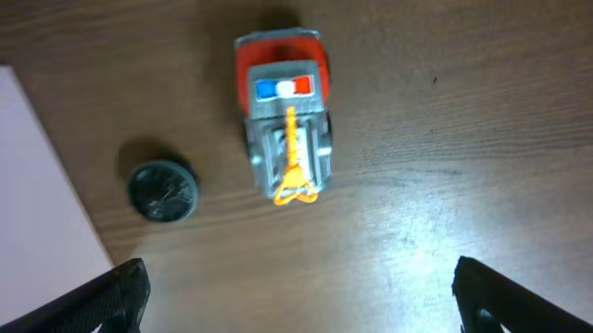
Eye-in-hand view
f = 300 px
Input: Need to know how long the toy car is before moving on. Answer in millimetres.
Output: 102 millimeters.
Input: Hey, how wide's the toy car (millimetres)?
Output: 48 millimeters.
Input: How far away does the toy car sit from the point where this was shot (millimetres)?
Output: 163 millimeters.
